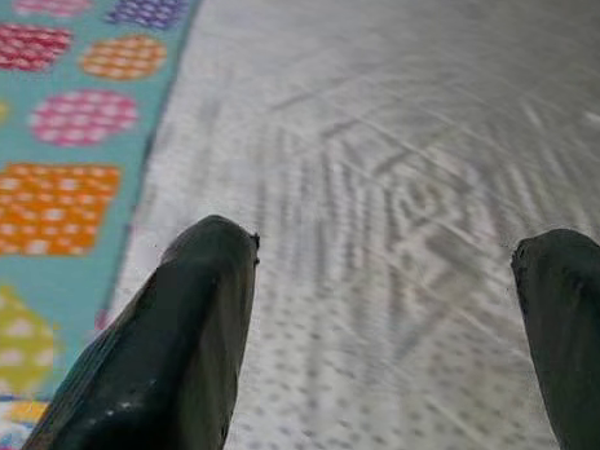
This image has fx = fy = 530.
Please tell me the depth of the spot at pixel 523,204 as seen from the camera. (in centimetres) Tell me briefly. Measured from the camera, the spot at pixel 523,204 is 63.4 cm away.
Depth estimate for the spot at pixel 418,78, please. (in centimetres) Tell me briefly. The camera sees the spot at pixel 418,78 at a depth of 84.0 cm.
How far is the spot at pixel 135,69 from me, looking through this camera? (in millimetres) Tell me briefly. Seen from the camera, the spot at pixel 135,69 lies at a depth of 795 mm.
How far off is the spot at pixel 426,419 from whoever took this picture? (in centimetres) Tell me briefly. Looking through the camera, the spot at pixel 426,419 is about 43.6 cm away.
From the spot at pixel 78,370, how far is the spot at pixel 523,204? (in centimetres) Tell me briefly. The spot at pixel 78,370 and the spot at pixel 523,204 are 64.6 cm apart.
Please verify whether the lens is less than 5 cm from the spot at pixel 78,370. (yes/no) no
